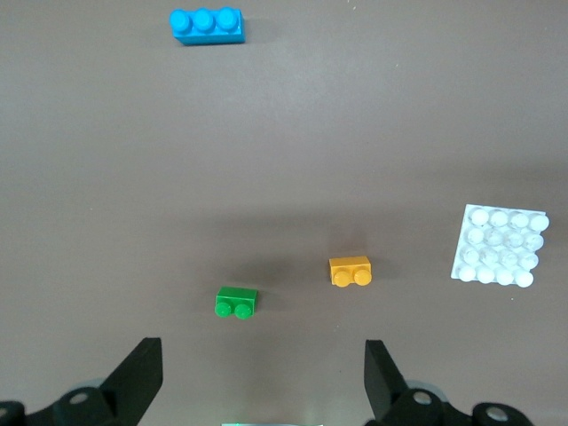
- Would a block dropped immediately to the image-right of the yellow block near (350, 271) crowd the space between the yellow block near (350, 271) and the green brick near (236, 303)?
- no
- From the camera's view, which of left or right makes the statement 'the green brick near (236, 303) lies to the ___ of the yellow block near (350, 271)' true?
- left
